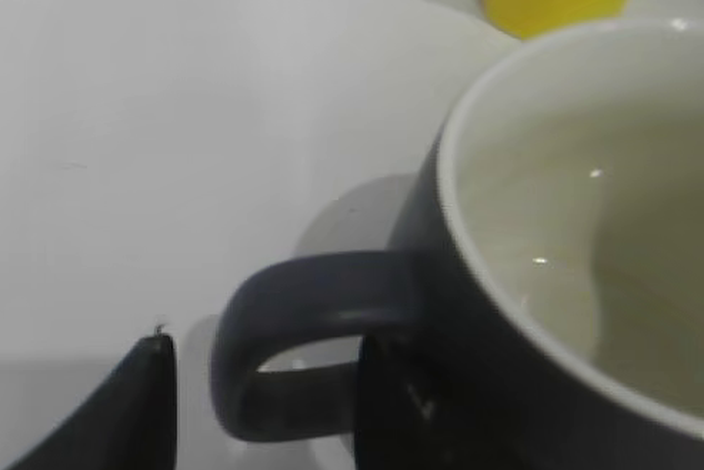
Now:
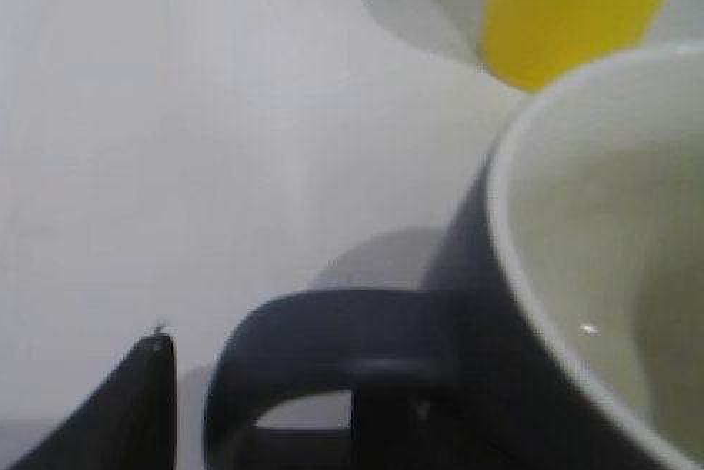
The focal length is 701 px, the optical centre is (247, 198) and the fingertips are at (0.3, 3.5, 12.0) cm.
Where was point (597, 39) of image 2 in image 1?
out of view
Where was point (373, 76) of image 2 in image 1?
[379, 27]
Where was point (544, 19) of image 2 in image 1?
out of view
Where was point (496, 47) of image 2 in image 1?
[495, 0]
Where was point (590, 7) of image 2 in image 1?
out of view
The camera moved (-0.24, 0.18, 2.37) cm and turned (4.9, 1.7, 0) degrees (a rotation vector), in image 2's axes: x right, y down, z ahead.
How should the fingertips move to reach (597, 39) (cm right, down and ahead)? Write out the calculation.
Match in image 1: out of view, so can't triangulate
Depth: about 21.0 cm
Right of the camera = (x - centre x) * depth / focal length = (597 - 247) * 21.0 / 701 = 10.5 cm
Down from the camera = (y - centre y) * depth / focal length = (39 - 198) * 21.0 / 701 = -4.8 cm
Offset = (right, down, depth) - fingertips = (10.5, -4.8, 21.0) - (0.3, 3.5, 12.0) = (10.2, -8.3, 9.0) cm
Between the fingers? no
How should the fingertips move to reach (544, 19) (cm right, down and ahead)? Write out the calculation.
Match in image 1: out of view, so can't triangulate
Depth: about 21.0 cm
Right of the camera = (x - centre x) * depth / focal length = (544 - 247) * 21.0 / 701 = 8.9 cm
Down from the camera = (y - centre y) * depth / focal length = (19 - 198) * 21.0 / 701 = -5.4 cm
Offset = (right, down, depth) - fingertips = (8.9, -5.4, 21.0) - (0.3, 3.5, 12.0) = (8.6, -8.9, 9.0) cm
Between the fingers? no
